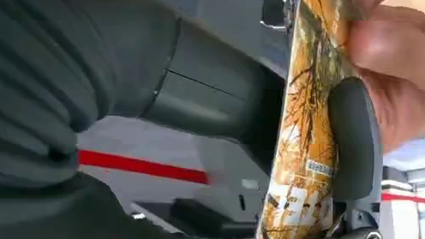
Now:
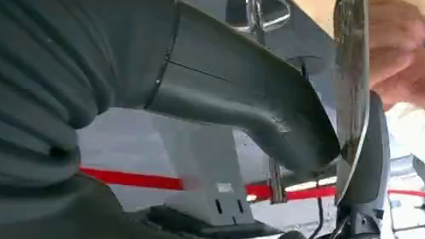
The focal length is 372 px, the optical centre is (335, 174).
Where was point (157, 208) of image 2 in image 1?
[183, 201]
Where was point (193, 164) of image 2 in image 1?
[219, 158]
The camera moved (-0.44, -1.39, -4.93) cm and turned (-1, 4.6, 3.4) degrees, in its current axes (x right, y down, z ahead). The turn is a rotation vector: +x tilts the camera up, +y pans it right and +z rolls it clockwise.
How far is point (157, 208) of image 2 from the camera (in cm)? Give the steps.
Match in image 1: (183, 201)
Lens distortion: small
Without the rotation = (183, 201) rotated by (1, -4.6, -3.4) degrees = (149, 206)
Disparity in x = 149 - 157 = -8 px, too small to triangulate
Estimated depth ≈ 115.3 cm
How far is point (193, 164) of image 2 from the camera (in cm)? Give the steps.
Match in image 1: (219, 158)
Lens distortion: small
Without the rotation = (219, 158) rotated by (1, -4.6, -3.4) degrees = (184, 159)
Disparity in x = 184 - 193 = -9 px, too small to triangulate
Estimated depth ≈ 114.5 cm
